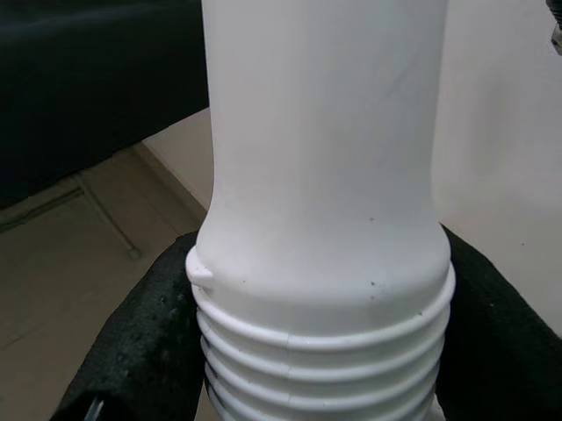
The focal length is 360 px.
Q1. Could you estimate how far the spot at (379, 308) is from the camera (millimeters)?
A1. approx. 56 mm

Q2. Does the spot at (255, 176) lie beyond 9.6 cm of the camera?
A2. no

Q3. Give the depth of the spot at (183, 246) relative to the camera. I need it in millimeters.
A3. approx. 78 mm

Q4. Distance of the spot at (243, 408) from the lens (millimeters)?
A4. approx. 63 mm

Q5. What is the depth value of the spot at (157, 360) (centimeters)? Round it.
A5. approx. 6 cm

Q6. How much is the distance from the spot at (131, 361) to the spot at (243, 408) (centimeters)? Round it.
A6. approx. 2 cm

